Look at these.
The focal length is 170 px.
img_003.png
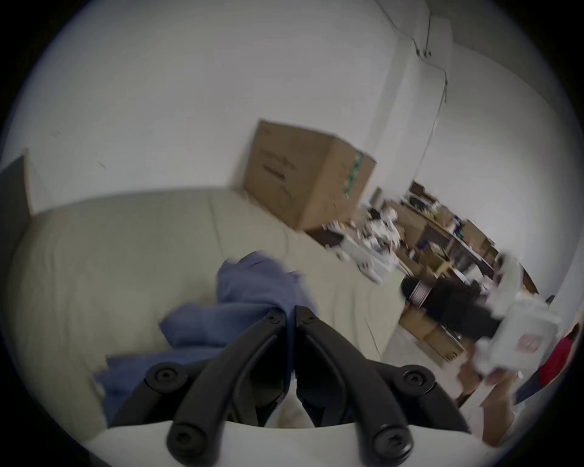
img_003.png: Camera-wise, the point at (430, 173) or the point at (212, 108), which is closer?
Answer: The point at (212, 108)
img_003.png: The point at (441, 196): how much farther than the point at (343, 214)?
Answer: 3.1 feet
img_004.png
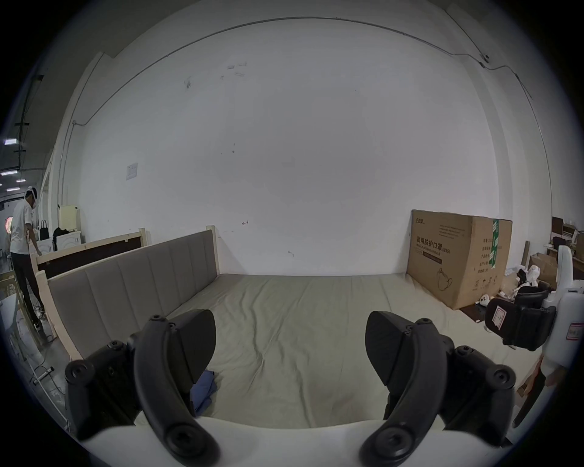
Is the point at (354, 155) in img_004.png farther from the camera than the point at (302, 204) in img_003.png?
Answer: Yes
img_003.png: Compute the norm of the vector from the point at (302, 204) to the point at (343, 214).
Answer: 1.3 feet
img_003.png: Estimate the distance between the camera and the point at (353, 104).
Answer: 4.4 feet
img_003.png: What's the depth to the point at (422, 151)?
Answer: 6.4 feet
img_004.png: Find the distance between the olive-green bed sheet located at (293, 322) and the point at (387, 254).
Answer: 2.9 feet
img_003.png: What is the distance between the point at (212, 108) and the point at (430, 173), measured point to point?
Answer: 9.7 feet
